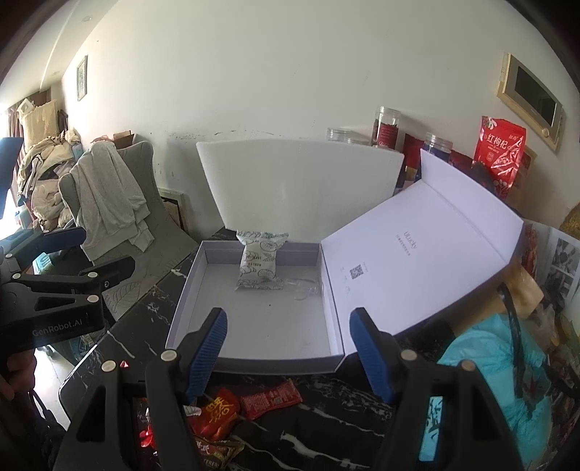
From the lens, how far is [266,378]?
0.872ft

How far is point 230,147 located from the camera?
32.8 centimetres

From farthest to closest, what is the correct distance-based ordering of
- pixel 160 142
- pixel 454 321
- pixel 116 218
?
pixel 160 142, pixel 116 218, pixel 454 321

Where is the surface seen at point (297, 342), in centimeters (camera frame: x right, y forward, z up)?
(1.4, 30.9, -13.4)

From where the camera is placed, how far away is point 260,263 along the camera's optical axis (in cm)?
36.6

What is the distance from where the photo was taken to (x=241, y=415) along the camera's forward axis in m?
0.220

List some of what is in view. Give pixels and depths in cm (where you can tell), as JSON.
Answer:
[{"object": "white foam sheet", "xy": [301, 184], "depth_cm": 37.2}, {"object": "open white box", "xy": [268, 326], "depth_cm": 32.9}, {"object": "teal bag", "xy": [497, 369]}]

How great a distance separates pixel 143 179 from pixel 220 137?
40.3 centimetres

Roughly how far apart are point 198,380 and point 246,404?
0.216m

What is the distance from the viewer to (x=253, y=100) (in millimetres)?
541

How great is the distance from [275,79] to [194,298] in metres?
0.581

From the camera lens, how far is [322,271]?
378 mm

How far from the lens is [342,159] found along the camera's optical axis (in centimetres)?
32.1

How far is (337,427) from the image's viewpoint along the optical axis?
8.28 inches

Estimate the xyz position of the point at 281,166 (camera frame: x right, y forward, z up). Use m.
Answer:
(-0.012, 0.350, 0.140)

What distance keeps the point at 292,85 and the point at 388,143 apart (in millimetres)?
297

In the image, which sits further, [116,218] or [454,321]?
[116,218]

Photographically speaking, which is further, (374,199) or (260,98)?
(260,98)
